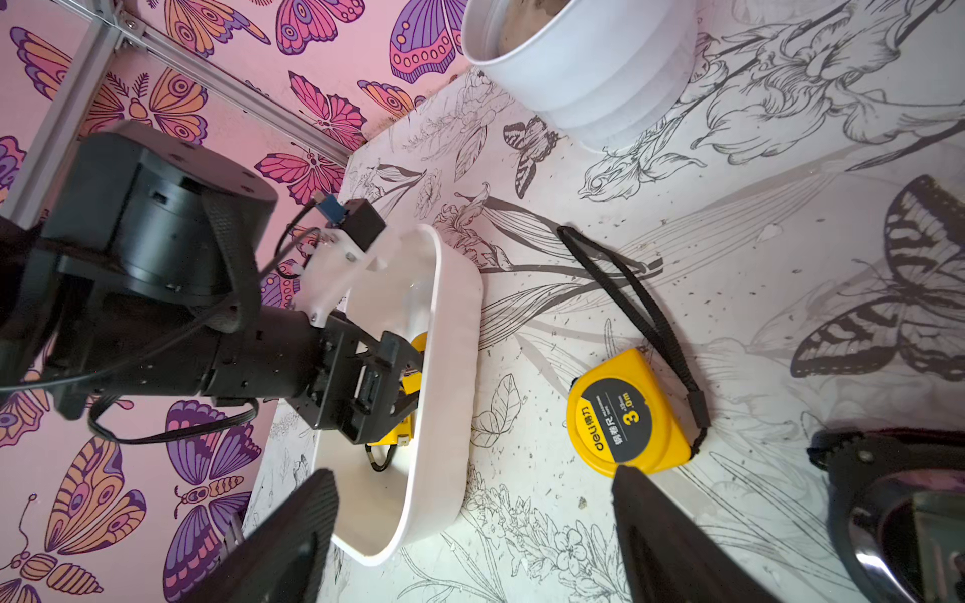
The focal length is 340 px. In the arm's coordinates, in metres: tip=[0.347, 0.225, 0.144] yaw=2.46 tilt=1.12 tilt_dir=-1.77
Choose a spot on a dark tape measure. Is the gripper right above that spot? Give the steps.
Dark tape measure: pixel (621, 421)
Where the gripper would land: (651, 484)
Error right in the image ≈ 0.000 m
Error up in the image ≈ 0.027 m
Image right, in the arm's axes = (cos(yaw), sin(yaw)) = (cos(2.46), sin(2.46)) = (-0.777, 0.630)
Image up, in the arm's axes = (-sin(yaw), cos(yaw)) = (-0.630, -0.777)
Move = error right * image right + error up * image up = 0.000 * (-0.777, 0.630) + 0.027 * (-0.630, -0.777) = (-0.017, -0.021) m
New position = tip + move = (0.347, 0.225) + (-0.017, -0.021) = (0.330, 0.204) m
Distance to move = sqrt((-0.017)^2 + (-0.021)^2) = 0.027 m
Lined up (within 0.02 m)? 0.027 >= 0.02, so no
